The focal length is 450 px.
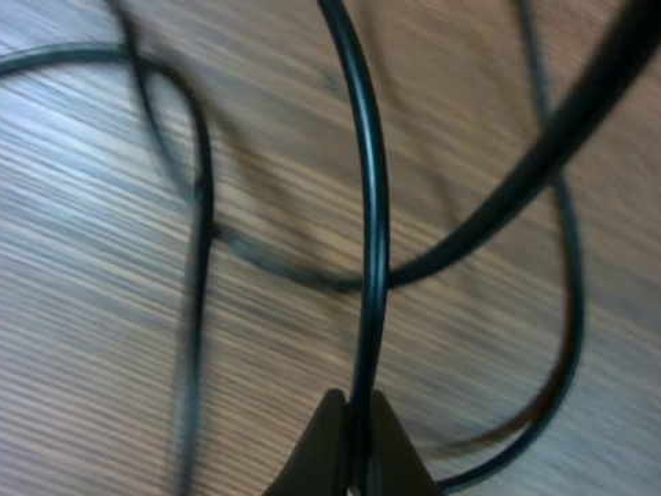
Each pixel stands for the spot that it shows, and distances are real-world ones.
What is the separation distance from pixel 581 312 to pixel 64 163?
13.6cm

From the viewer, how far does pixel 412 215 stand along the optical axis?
0.373 feet

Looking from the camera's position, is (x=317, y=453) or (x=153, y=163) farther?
(x=153, y=163)

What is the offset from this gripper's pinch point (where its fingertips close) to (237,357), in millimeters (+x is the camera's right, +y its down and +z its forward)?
(-28, -8, 17)

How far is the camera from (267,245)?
0.368 feet

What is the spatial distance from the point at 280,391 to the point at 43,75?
0.314ft

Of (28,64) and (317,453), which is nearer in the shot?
(317,453)

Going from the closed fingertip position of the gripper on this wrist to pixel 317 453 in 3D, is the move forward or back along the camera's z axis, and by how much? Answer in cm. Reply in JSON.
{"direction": "back", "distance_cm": 2.9}

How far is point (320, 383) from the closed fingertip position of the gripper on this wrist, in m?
0.019

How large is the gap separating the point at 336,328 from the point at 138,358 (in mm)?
48

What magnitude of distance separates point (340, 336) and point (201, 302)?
3.5 cm

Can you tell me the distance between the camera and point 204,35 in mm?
112

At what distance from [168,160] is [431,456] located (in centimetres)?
10.0

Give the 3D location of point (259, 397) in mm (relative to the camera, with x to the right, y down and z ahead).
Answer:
(-17, 37, 111)

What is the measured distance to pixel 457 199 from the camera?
11.4cm

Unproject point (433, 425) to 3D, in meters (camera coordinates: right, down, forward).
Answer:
(0.026, 0.045, 0.113)

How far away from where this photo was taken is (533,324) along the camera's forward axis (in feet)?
0.376

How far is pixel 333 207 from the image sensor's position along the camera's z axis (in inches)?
4.45

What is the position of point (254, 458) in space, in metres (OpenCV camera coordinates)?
(-0.019, 0.052, 0.111)

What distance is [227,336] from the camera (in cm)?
11.1

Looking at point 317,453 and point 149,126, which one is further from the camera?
point 149,126

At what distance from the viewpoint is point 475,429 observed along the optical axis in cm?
11.4

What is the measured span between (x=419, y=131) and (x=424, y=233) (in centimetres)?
2.6

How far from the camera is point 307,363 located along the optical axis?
0.368 ft

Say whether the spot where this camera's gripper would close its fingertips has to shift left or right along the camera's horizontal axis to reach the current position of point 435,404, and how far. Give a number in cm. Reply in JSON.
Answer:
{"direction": "right", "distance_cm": 2.2}
